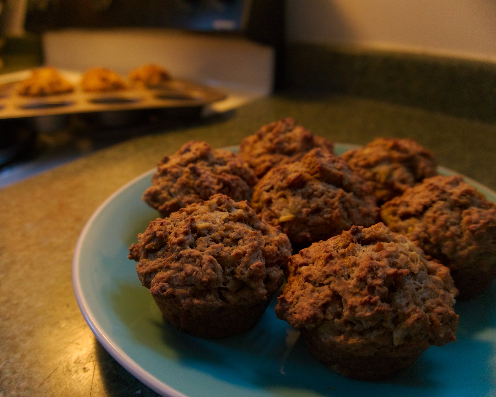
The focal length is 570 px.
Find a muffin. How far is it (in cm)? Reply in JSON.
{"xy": [367, 302], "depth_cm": 23.8}
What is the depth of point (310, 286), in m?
0.26
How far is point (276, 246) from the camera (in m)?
0.28
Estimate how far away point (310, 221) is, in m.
0.30
